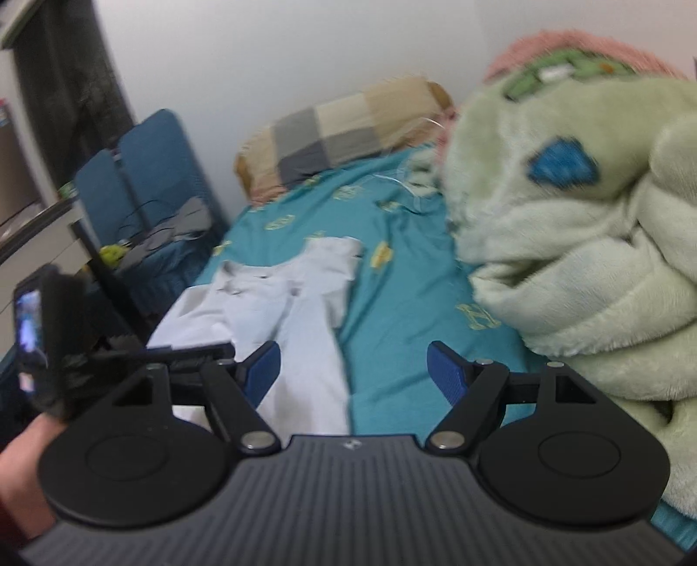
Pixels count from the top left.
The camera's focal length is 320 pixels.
farther of point (x=425, y=406) and point (x=479, y=182): point (x=479, y=182)
viewer distance to point (x=277, y=307) (mm): 427
point (x=312, y=120) depth from viewpoint (mm): 1017
point (x=501, y=27) camera range (mm): 833
camera range to point (x=465, y=17) (mm): 951
direct distance point (x=395, y=134)–point (x=312, y=120) (mm): 288
point (x=277, y=307) to point (x=425, y=406) straight line (mm): 239
